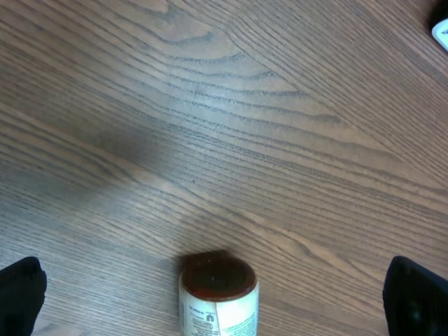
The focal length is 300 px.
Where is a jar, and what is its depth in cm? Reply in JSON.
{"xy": [219, 294], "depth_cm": 23.1}
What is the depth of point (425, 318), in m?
0.076
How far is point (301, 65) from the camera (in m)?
0.265
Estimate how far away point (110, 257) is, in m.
0.265
